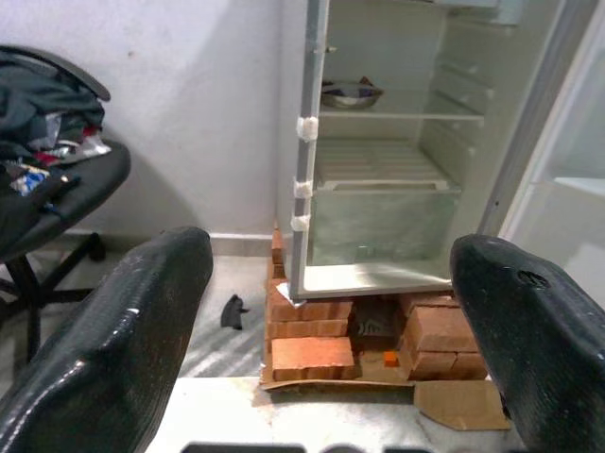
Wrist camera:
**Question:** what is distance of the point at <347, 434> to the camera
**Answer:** 870 mm.

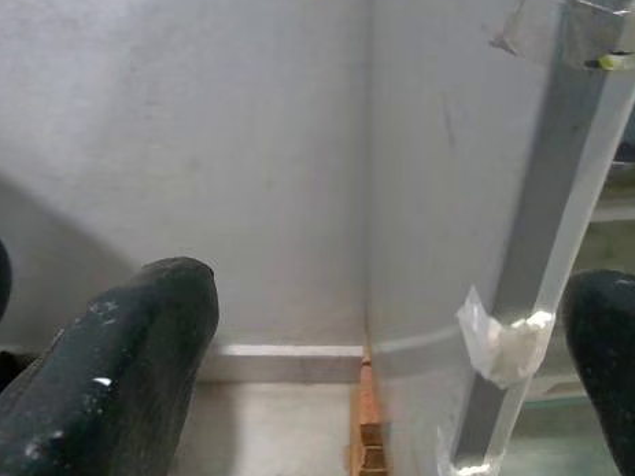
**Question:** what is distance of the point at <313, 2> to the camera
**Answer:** 574 mm.

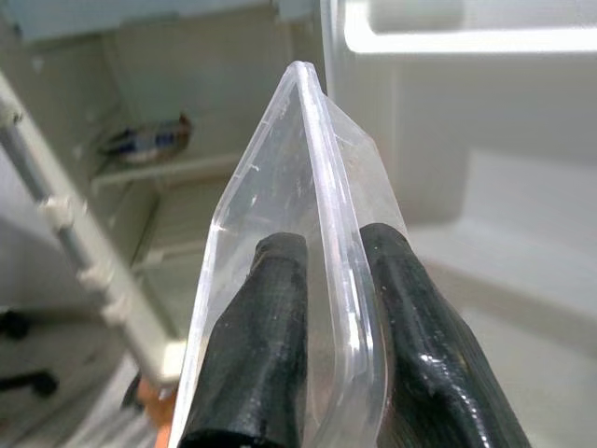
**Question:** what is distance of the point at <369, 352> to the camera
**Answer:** 64 mm.

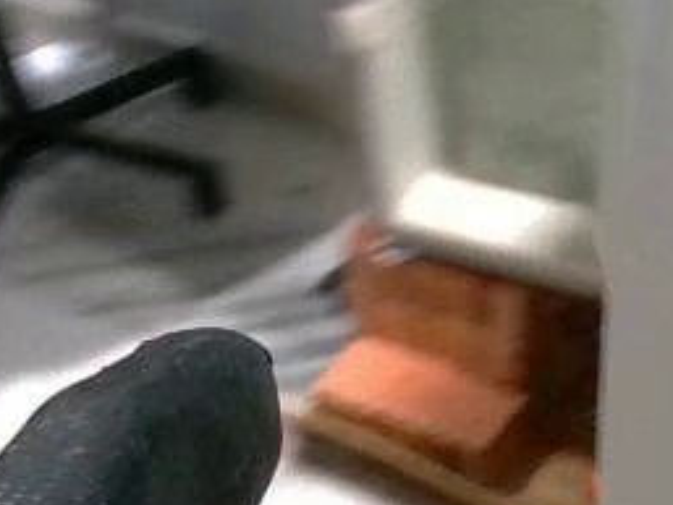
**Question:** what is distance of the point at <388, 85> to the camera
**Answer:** 946 mm.

